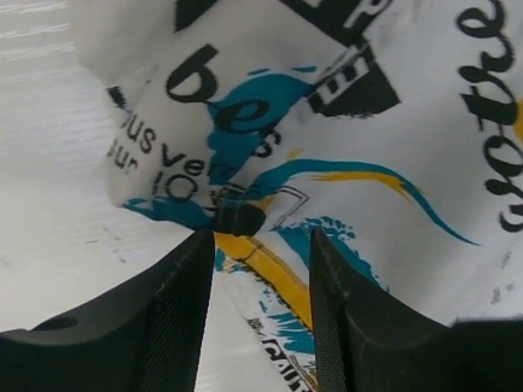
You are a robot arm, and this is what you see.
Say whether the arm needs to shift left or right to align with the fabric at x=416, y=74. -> right
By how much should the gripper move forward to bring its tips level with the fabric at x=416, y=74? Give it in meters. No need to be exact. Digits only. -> 0.02
